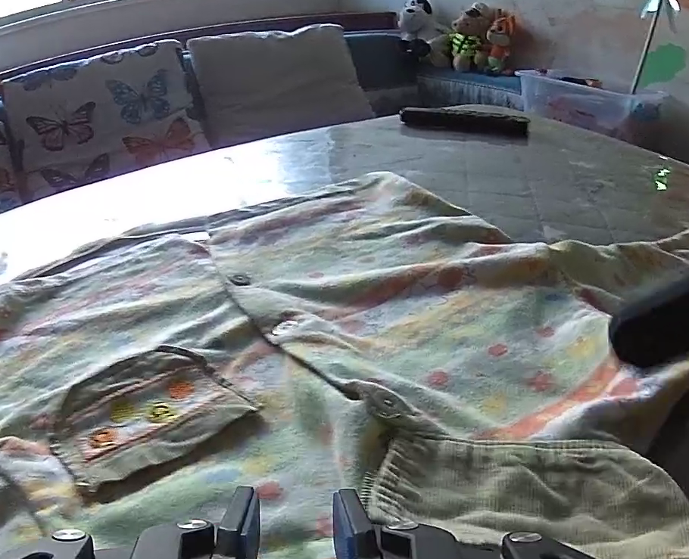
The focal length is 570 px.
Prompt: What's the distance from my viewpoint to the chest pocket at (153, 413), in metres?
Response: About 0.226 metres from the camera.

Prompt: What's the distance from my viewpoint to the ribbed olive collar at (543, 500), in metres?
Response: About 0.166 metres from the camera.

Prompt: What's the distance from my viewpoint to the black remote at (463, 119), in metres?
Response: About 0.678 metres from the camera.

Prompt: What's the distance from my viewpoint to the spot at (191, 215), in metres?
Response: About 0.439 metres from the camera.

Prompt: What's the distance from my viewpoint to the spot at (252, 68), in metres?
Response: About 1.825 metres from the camera.

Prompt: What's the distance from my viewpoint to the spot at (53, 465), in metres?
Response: About 0.194 metres from the camera.

